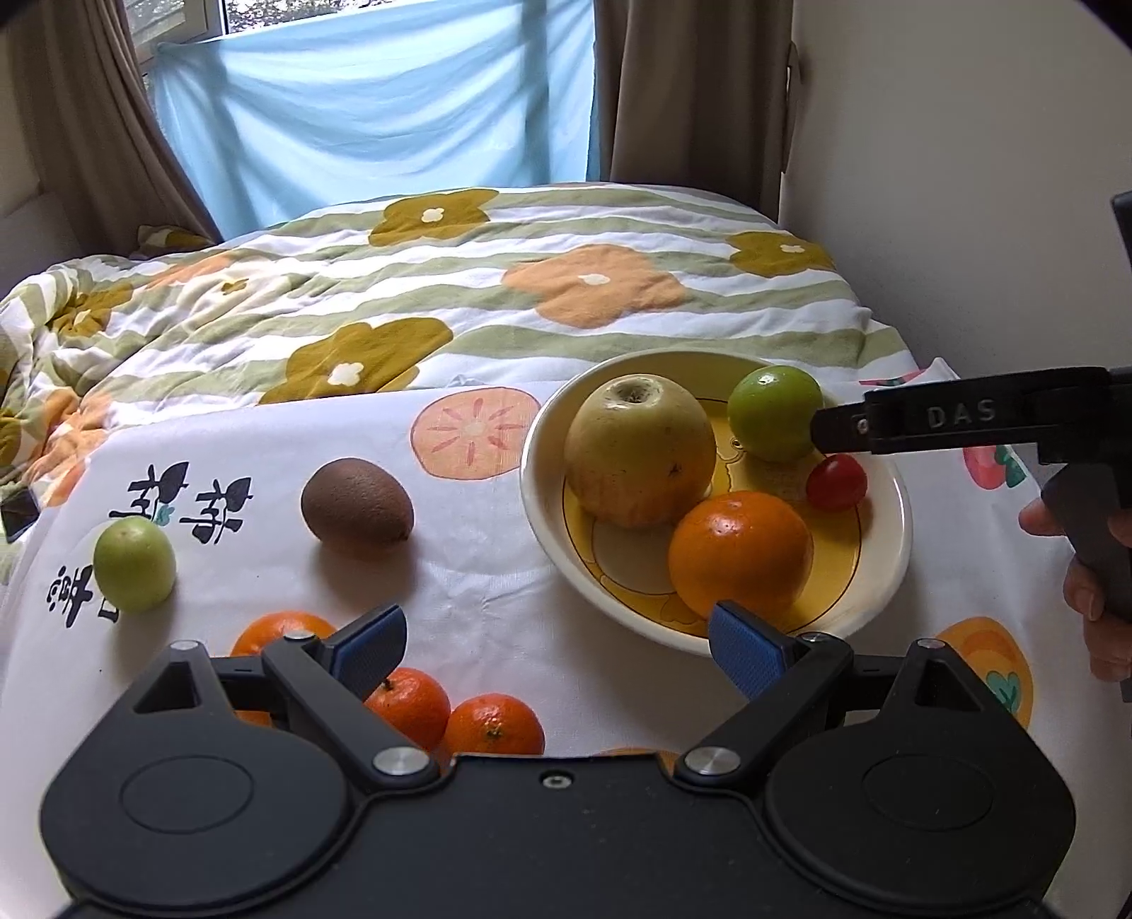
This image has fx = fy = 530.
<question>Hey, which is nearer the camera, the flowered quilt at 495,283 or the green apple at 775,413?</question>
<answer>The green apple</answer>
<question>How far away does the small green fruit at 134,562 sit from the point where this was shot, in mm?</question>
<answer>209 millimetres</answer>
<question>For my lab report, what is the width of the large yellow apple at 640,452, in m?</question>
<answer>0.069 metres</answer>
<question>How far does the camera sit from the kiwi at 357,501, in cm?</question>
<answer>24.0 centimetres</answer>
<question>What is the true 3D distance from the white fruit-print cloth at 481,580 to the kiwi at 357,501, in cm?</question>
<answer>7.0 centimetres</answer>
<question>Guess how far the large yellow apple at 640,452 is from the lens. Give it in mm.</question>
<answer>219 millimetres</answer>
